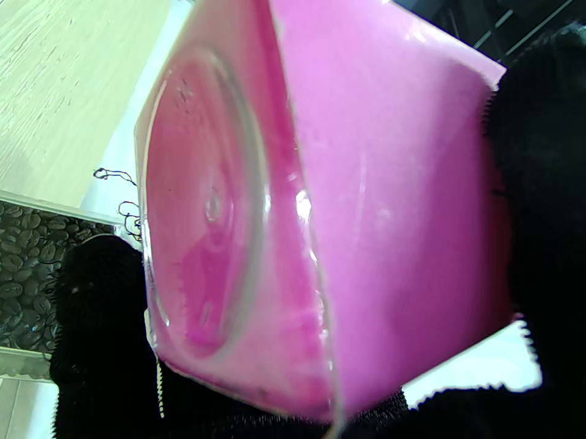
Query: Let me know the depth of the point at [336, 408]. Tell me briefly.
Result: It's roughly 6.0 cm from the lens.
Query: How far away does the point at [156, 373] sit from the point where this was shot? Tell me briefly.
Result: Estimated at 9.1 cm.
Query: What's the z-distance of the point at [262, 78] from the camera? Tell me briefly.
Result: I'd estimate 6.2 cm.
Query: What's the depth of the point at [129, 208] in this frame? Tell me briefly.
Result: Looks like 60.2 cm.
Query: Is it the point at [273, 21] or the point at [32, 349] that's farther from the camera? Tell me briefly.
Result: It's the point at [32, 349].
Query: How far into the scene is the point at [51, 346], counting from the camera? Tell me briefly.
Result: That's 19.0 cm.
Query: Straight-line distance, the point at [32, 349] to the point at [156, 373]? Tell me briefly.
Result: I'd say 15.2 cm.
